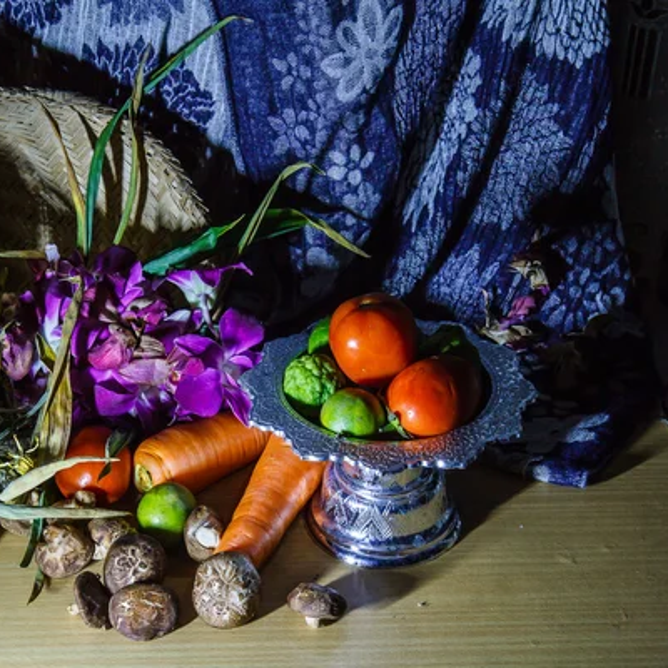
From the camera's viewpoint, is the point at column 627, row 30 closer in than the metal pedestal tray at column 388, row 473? no
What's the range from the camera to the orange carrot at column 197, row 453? 132.3 centimetres
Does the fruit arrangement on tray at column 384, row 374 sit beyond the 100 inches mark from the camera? no
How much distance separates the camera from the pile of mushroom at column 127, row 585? 120.9 centimetres
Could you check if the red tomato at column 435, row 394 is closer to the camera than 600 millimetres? no
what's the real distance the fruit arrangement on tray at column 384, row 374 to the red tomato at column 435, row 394 5.6 centimetres
